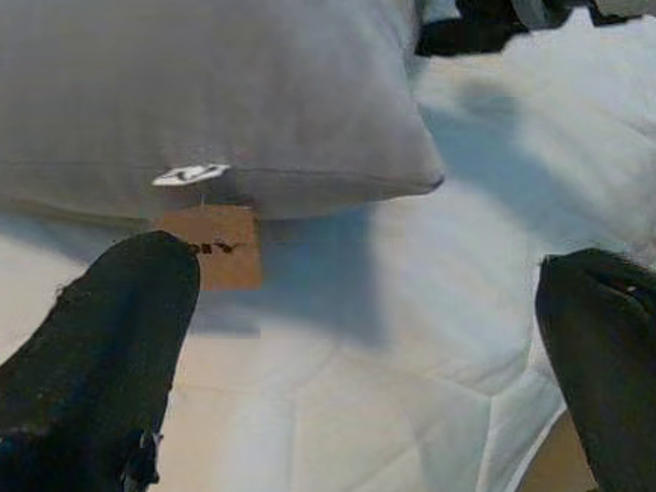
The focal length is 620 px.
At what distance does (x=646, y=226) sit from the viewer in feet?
1.377

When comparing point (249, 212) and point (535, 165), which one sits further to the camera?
point (535, 165)

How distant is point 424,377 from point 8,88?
0.769 feet

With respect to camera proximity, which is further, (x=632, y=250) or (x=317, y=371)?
(x=632, y=250)

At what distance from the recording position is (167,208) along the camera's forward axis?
0.861 ft

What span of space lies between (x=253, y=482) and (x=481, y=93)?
0.303 metres

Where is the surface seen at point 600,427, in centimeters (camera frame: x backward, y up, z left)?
(-8.2, -2.3, -3.5)

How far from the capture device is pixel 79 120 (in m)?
0.253

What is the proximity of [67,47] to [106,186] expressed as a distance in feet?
0.197

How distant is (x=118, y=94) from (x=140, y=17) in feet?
0.106

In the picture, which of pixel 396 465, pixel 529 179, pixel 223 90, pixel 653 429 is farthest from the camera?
pixel 529 179

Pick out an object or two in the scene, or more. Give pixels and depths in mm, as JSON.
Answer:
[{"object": "small brown tag", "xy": [209, 246], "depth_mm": 273}]

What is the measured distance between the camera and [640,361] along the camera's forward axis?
0.074 metres

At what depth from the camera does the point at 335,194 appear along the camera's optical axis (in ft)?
0.783

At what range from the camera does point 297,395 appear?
28.9cm

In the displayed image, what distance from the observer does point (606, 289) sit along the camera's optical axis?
8.5 centimetres

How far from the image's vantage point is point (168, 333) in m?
0.090

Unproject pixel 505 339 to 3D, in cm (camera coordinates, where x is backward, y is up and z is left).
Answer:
(-33.5, -5.0, -9.5)
